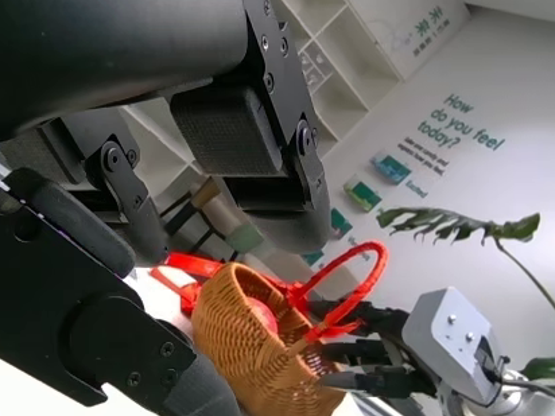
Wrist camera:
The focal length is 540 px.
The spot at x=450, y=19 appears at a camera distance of 4.1 meters.
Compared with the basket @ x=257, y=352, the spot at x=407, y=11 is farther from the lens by 3.4 meters.
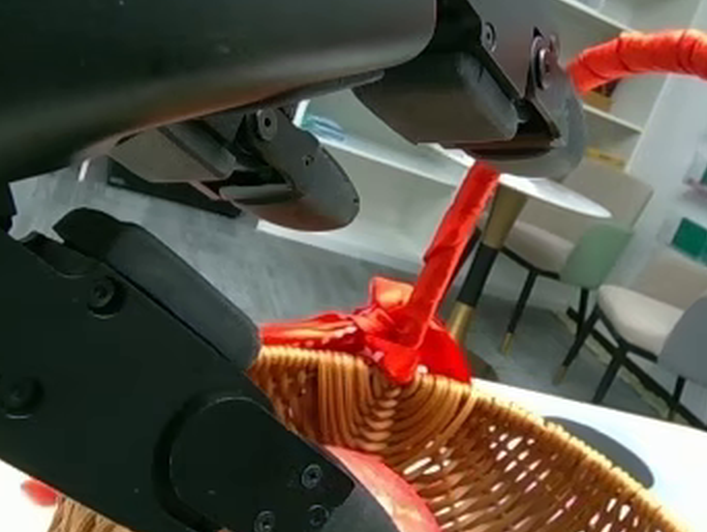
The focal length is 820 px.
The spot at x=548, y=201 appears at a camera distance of 2.9 meters.
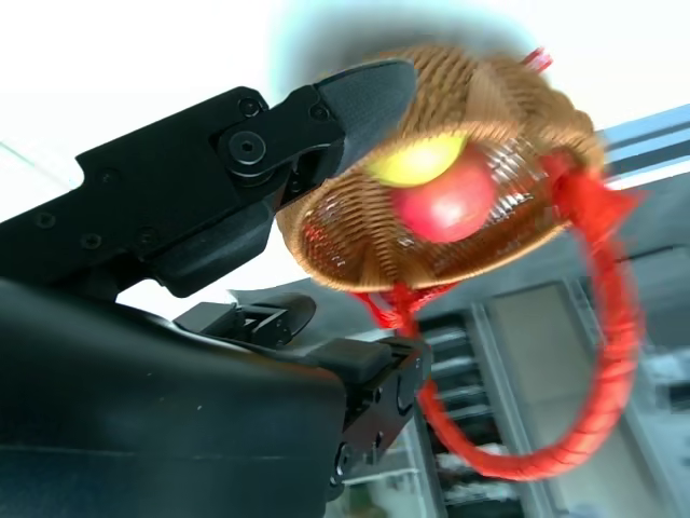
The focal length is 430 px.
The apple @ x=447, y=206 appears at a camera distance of 0.3 meters.
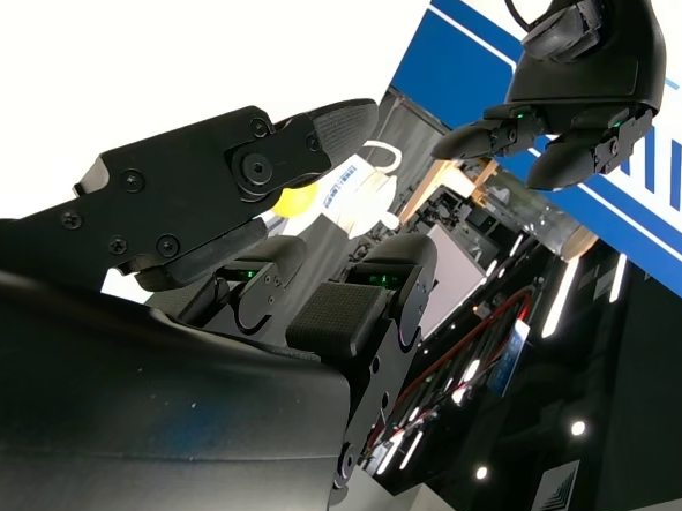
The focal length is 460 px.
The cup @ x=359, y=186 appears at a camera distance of 0.5 meters.
